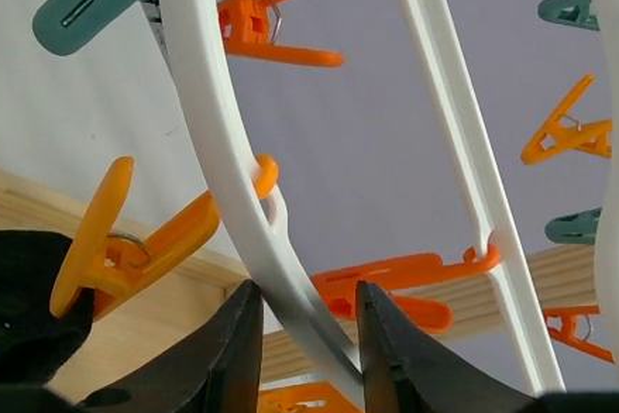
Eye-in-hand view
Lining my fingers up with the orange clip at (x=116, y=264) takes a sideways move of 2.1 inches to the left.
